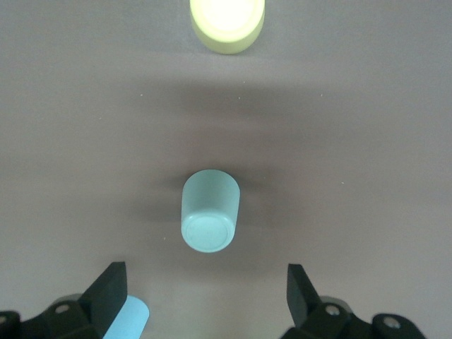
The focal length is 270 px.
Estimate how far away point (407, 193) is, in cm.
36.0
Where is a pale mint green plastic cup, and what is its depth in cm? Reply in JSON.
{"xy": [210, 193], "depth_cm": 30.4}
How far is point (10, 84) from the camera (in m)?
0.305
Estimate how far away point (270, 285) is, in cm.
42.6
